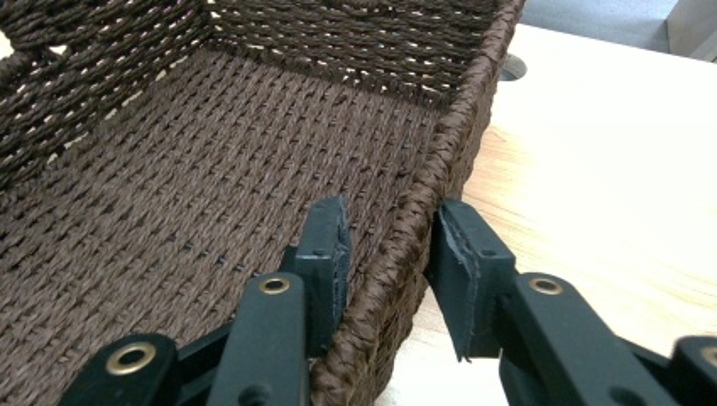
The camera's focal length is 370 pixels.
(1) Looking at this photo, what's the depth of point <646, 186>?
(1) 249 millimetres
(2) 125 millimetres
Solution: (1) 249 millimetres
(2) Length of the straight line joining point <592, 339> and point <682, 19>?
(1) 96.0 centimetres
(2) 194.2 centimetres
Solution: (2) 194.2 centimetres
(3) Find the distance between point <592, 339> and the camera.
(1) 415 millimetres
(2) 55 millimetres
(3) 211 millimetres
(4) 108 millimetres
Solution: (2) 55 millimetres
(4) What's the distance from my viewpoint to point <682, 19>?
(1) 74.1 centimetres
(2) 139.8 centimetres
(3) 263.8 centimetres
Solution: (2) 139.8 centimetres
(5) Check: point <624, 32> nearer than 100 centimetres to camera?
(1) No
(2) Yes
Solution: (1) No
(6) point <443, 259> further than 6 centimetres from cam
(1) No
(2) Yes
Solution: (2) Yes
